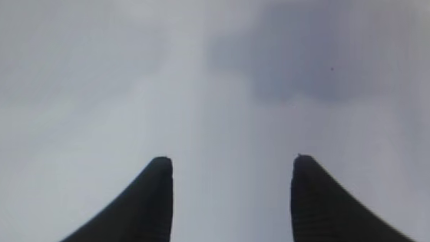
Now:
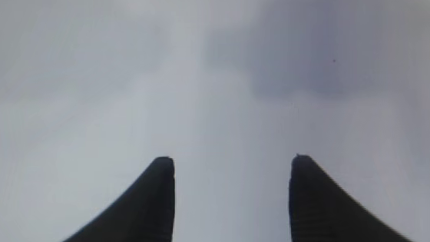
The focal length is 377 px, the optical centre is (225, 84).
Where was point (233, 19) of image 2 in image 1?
[231, 28]
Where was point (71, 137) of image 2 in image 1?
[71, 145]
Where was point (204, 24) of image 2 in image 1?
[203, 32]
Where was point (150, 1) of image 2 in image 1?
[150, 10]
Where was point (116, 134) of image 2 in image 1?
[116, 141]
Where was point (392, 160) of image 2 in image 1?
[390, 167]
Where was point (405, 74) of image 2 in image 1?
[401, 82]
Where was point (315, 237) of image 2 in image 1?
on the gripper
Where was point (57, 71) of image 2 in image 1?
[58, 78]
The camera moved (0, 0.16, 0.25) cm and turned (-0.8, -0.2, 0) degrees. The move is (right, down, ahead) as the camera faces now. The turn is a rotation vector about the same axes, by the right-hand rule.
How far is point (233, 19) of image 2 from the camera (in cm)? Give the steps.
In image 1: (231, 28)
Lens distortion: small
With the camera's turn undone = (231, 28) rotated by (0.8, 0.2, 0) degrees = (232, 23)
Disparity in y = 23 - 19 = 4 px, too small to triangulate
Depth by eye ≈ 23.5 cm
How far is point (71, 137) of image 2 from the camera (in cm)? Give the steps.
In image 1: (71, 145)
Lens distortion: small
With the camera's turn undone = (71, 145) rotated by (0.8, 0.2, 0) degrees = (73, 140)
Disparity in y = 140 - 137 = 3 px, too small to triangulate
Depth by eye ≈ 23.0 cm
